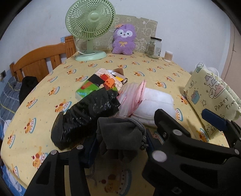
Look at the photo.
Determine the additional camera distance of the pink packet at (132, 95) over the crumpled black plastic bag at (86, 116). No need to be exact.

6 centimetres

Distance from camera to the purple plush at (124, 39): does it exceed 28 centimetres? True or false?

true

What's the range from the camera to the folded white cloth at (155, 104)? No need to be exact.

15 centimetres

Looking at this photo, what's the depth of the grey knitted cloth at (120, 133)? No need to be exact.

8 centimetres

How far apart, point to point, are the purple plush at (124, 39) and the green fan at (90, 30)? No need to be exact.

24 centimetres

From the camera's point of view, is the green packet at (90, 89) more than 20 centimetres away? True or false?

false

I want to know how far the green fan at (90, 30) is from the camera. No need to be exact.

26 centimetres

